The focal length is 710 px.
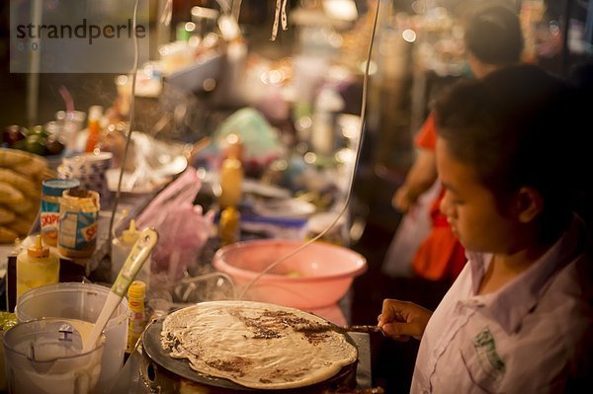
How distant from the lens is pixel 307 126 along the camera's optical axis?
6.00 meters

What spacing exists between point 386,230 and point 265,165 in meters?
3.19

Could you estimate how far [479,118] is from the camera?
4.79ft

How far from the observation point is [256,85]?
6.00 meters

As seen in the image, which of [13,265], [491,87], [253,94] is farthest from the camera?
[253,94]

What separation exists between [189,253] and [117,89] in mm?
1532

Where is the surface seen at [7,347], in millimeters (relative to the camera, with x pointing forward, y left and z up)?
(1498, 610, -317)

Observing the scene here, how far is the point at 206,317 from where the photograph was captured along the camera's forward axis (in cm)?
183

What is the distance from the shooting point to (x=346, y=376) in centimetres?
160

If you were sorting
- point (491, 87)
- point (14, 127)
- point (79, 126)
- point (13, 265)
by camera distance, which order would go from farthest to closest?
point (79, 126) → point (14, 127) → point (13, 265) → point (491, 87)

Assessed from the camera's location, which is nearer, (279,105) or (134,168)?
(134,168)

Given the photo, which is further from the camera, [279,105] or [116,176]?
[279,105]

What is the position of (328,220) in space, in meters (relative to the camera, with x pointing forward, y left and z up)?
(3.31, -0.15, -0.11)

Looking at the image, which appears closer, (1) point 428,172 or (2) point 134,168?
(2) point 134,168

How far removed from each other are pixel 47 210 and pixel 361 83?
5462 mm

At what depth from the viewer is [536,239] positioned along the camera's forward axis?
1514 millimetres

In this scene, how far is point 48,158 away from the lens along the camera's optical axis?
2.77 metres

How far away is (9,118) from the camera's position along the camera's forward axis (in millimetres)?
8391

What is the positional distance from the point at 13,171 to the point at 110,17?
66 cm

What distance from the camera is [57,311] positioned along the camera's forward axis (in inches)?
70.9

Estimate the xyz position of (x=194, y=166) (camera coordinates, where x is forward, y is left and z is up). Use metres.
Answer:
(3.99, 0.57, 0.17)

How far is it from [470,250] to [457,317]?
19cm

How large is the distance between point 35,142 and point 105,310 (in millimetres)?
1449
